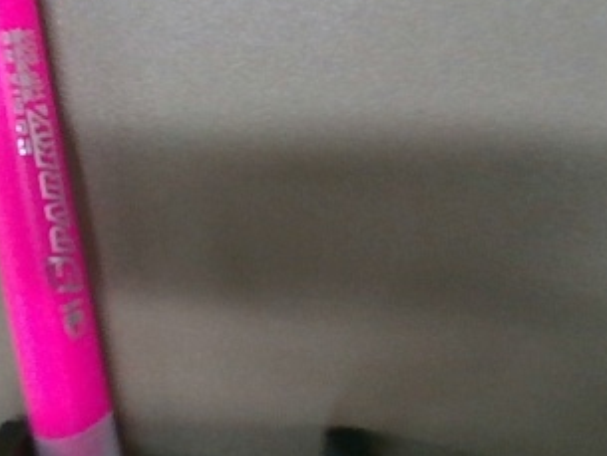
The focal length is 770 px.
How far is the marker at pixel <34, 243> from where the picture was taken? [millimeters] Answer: about 133 mm
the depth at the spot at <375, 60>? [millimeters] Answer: about 133 mm
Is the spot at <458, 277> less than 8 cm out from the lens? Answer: nope
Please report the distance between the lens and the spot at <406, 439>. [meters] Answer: about 0.16 m
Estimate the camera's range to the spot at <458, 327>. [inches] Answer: about 6 in
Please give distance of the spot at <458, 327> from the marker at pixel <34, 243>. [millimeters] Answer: about 79 mm
